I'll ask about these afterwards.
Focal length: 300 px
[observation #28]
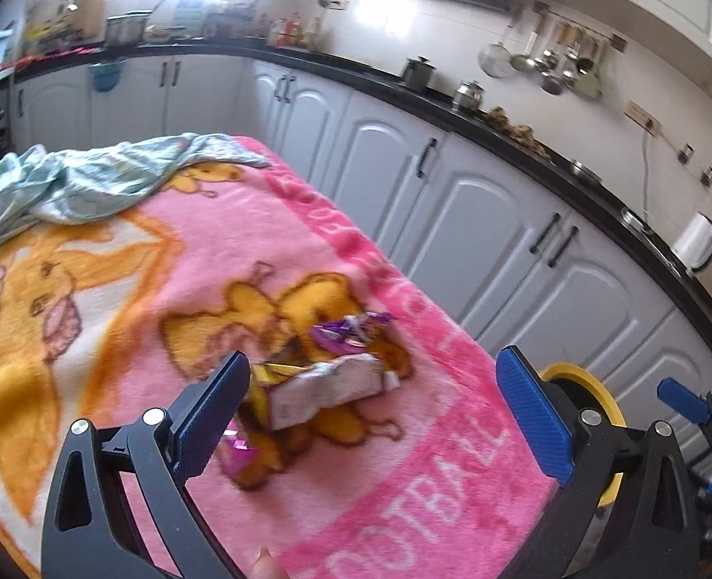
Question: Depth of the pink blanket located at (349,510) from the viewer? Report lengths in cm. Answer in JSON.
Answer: {"value_cm": 17.0}

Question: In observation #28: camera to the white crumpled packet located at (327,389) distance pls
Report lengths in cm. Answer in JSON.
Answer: {"value_cm": 20.9}

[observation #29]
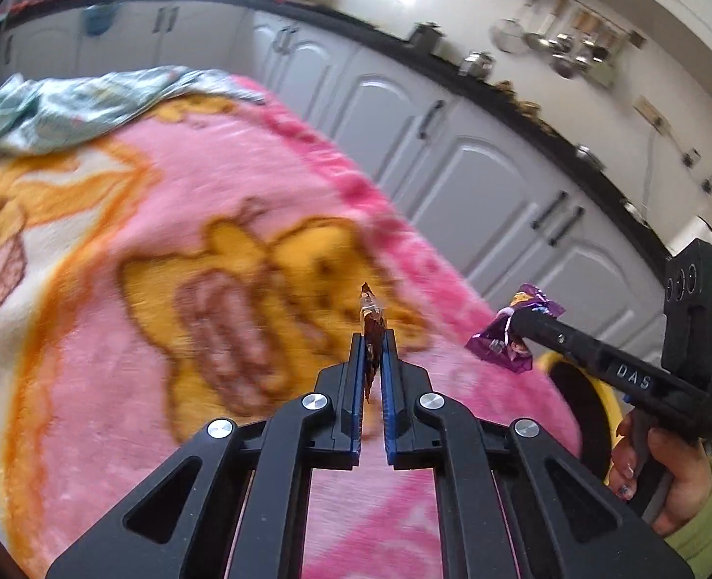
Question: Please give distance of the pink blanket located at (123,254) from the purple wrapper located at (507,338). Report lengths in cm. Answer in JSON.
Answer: {"value_cm": 26.5}

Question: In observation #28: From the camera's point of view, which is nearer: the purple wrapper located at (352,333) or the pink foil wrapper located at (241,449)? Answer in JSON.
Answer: {"value": "pink foil wrapper"}

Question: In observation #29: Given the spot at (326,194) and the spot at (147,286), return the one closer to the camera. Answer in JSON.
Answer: {"value": "spot at (147,286)"}

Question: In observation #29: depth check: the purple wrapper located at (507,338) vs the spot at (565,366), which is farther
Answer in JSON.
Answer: {"value": "spot at (565,366)"}

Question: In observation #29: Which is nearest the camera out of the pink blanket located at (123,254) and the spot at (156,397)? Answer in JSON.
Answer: {"value": "spot at (156,397)"}

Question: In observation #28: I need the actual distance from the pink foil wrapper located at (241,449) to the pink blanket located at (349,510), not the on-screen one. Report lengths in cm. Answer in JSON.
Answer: {"value_cm": 8.5}

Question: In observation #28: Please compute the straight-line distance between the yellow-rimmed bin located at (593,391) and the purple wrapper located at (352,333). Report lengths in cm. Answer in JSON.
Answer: {"value_cm": 48.8}

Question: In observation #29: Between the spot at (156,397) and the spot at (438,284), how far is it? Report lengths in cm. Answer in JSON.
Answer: {"value_cm": 24.8}

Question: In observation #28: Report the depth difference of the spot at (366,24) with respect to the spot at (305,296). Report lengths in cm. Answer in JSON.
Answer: {"value_cm": 93.1}

